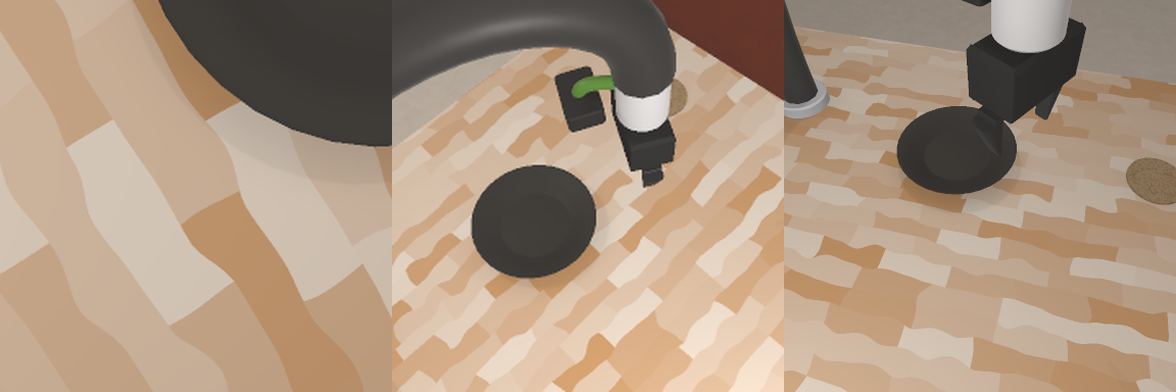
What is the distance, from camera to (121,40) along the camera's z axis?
29.9 centimetres

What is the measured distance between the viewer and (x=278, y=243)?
0.296 meters

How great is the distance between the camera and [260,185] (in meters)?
0.295

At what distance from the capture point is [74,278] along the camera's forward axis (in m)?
0.311
